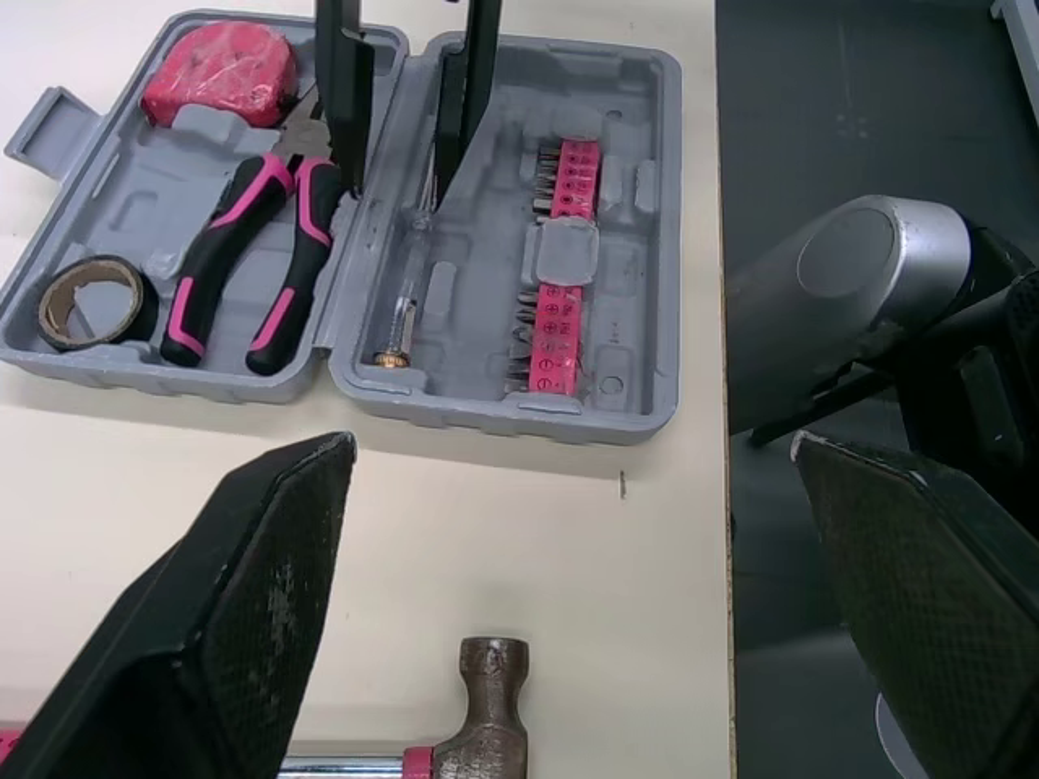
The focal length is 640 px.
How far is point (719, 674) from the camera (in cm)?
20.0
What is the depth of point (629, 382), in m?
0.234
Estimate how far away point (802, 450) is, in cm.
10.0
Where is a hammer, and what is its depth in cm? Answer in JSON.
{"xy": [489, 747], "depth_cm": 17.7}
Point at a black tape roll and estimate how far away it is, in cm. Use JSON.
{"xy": [94, 268], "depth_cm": 24.3}
